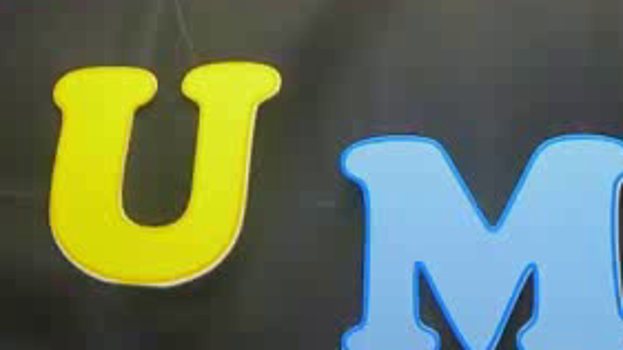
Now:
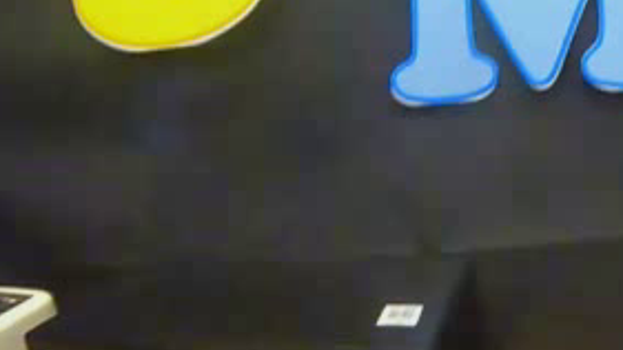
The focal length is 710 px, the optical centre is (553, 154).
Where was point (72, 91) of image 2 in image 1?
[43, 294]
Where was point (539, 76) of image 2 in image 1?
[478, 348]
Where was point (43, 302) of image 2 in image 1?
out of view
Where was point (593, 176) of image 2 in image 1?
out of view
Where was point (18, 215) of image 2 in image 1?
out of view
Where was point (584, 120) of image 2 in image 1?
out of view
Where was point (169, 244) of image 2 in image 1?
out of view
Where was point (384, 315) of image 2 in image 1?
out of view
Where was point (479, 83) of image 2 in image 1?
out of view
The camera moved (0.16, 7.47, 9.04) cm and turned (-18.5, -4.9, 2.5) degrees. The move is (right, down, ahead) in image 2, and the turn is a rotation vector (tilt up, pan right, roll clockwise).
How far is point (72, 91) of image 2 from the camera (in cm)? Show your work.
Same point in image 1: (43, 294)
Lens distortion: too large to triangulate
Depth by eye ≈ 69.0 cm
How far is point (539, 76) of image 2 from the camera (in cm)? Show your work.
Same point in image 1: (478, 348)
Lens distortion: too large to triangulate
Depth by eye ≈ 69.1 cm
